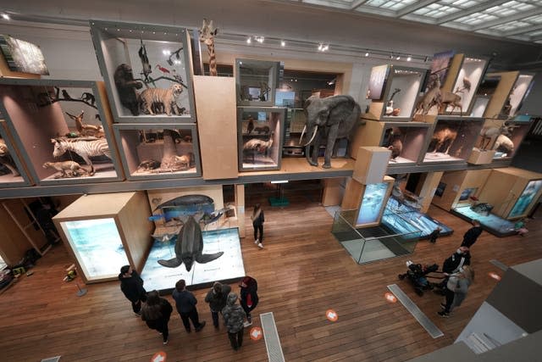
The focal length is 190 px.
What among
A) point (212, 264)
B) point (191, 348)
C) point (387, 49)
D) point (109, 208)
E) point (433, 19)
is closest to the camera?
point (191, 348)

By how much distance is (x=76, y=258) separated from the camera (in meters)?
4.16

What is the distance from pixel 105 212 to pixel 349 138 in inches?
294

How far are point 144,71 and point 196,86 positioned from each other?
1285 millimetres

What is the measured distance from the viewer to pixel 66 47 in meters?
5.05

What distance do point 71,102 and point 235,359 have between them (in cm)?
647

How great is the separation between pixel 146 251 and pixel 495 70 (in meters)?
15.8

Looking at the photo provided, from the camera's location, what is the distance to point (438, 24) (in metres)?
6.01

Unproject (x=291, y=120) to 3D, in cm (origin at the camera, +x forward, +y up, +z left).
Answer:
(754, 235, -81)

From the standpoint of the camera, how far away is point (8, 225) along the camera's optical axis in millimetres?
4559

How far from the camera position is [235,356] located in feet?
10.9

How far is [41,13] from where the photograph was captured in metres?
4.66

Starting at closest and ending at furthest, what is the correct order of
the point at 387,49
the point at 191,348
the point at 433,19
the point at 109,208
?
the point at 191,348 → the point at 109,208 → the point at 433,19 → the point at 387,49

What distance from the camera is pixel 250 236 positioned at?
239 inches

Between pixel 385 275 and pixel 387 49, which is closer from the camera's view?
pixel 385 275

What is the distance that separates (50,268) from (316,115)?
7953mm

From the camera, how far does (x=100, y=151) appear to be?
4.30m

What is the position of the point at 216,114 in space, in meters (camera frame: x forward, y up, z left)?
(4.24, 1.47, 1.20)

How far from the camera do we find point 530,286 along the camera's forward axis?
1660mm

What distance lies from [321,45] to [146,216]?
699 centimetres

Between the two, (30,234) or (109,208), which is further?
(30,234)

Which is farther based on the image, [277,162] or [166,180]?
[277,162]

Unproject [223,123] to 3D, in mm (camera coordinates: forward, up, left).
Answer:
(4344, 1295, 1076)
